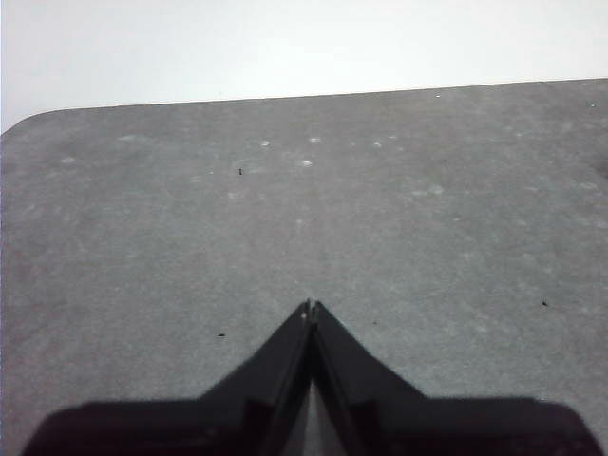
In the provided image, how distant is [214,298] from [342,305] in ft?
0.306

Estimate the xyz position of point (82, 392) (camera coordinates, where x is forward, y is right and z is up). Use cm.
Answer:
(25.0, -13.2, -9.5)

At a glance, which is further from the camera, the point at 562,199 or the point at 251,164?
the point at 251,164

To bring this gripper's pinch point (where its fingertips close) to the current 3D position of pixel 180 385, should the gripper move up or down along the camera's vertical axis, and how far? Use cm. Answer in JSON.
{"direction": "down", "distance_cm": 6.5}

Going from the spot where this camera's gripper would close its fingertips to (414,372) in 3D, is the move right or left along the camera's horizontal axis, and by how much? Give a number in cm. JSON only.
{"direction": "right", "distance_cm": 6.1}

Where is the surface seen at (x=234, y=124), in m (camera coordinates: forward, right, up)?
(0.630, -0.113, 0.152)

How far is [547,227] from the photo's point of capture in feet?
1.245

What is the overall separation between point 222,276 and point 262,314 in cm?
5.5

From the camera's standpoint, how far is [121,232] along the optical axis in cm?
39.2

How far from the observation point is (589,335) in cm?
27.5

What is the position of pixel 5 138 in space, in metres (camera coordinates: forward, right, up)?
(0.608, -0.430, 0.128)

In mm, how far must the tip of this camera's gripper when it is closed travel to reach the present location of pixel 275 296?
185

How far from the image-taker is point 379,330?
11.18 inches

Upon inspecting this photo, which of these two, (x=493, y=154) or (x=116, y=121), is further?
(x=116, y=121)

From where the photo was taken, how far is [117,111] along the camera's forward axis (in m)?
0.693

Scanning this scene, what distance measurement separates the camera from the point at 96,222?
1.338 ft

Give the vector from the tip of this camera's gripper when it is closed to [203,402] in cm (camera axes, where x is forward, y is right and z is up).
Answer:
(-7.5, -1.4, 0.4)

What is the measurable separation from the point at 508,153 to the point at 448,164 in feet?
0.272

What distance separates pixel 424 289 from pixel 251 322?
5.00 inches

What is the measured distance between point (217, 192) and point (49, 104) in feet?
1.443

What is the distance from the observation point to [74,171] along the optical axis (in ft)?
1.659

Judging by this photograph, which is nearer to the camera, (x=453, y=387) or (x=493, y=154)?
(x=453, y=387)

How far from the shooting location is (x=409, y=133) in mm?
579

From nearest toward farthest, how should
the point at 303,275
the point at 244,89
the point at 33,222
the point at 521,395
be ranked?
the point at 521,395 → the point at 303,275 → the point at 33,222 → the point at 244,89

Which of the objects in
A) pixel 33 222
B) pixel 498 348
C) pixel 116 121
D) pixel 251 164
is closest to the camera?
pixel 498 348

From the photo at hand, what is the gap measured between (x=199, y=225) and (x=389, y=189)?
19.4 centimetres

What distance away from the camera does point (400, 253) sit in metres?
0.355
